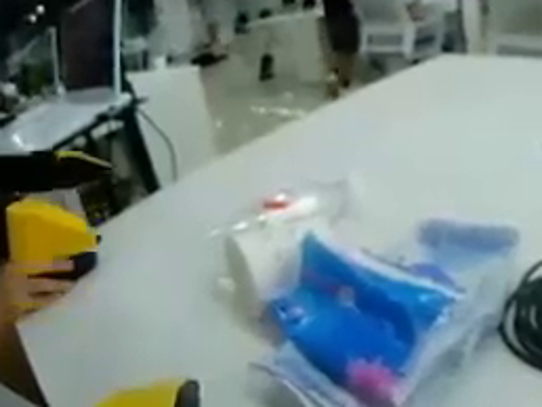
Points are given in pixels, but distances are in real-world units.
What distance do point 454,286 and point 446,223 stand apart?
7.1 cm

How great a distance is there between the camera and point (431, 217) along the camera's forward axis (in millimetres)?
431

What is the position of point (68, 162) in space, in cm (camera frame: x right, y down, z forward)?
(-15.4, -2.8, 30.6)

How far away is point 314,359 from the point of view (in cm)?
28.3

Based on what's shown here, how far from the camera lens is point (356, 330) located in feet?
0.929

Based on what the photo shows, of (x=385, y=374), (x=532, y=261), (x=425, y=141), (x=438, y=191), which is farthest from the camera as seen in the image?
(x=425, y=141)

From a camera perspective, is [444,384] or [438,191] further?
[438,191]

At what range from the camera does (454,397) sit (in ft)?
0.791

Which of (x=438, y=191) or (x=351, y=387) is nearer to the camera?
(x=351, y=387)

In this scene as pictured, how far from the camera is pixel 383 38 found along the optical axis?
285.8 centimetres

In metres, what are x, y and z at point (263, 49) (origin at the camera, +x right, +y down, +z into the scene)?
(-0.171, -1.858, 5.272)

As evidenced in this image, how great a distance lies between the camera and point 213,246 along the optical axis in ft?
1.639

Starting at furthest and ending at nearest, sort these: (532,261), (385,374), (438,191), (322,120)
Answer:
(322,120), (438,191), (532,261), (385,374)

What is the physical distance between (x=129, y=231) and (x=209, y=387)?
33.6 centimetres

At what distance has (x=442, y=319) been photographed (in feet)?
0.808

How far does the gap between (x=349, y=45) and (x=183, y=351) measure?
3467mm

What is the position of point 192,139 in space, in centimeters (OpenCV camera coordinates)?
(-41.1, -31.3, 223.5)

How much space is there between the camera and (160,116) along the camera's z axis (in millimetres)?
2117

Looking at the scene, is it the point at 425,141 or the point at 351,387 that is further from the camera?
the point at 425,141

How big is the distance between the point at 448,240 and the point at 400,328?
125mm

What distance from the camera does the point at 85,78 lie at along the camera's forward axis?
81.0 cm

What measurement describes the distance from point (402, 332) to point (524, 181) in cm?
29.0

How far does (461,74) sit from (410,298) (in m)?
0.827
